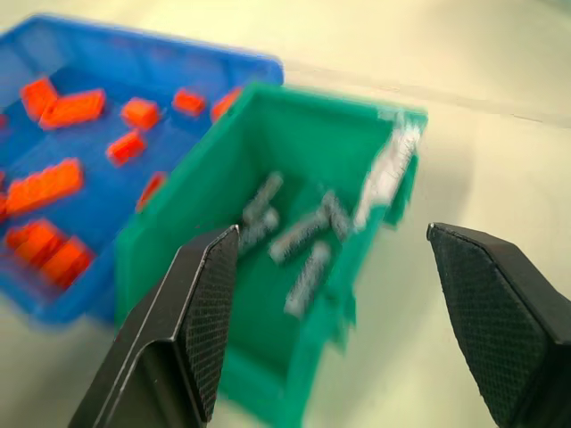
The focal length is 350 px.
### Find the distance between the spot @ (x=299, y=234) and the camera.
235 millimeters

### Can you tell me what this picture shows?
A blurry close view shows a gripper's two dark fingers near a green bin holding grey pieces and a blue bin holding orange-red pieces.

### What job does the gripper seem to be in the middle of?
It seems to be sorting small pieces by colour into separate bins.

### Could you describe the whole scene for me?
Two open plastic bins, one green and one blue, sit next to each other on a pale surface. The green one holds a few grey, elongated pieces, while the blue one holds a scattering of orange-red blocks. Two dark, textured gripper fingers reach in from the bottom of the view, and the picture is rather blurry.

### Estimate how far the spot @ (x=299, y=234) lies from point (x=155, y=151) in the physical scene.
170 millimeters

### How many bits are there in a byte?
Eight bits

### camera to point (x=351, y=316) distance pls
161 millimeters

